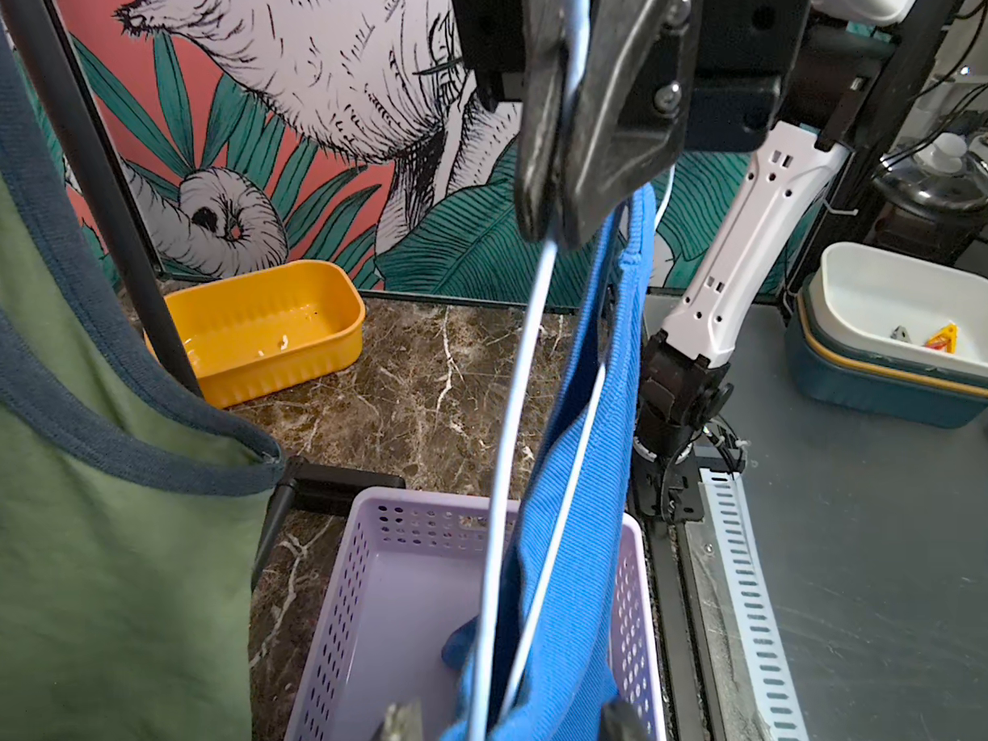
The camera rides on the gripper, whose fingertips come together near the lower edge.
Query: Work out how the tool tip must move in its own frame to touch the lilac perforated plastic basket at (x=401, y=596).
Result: left: 3.8 in, down: 11.2 in, forward: 12.7 in
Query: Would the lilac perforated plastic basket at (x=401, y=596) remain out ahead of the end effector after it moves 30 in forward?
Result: no
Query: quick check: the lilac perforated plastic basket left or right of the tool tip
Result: left
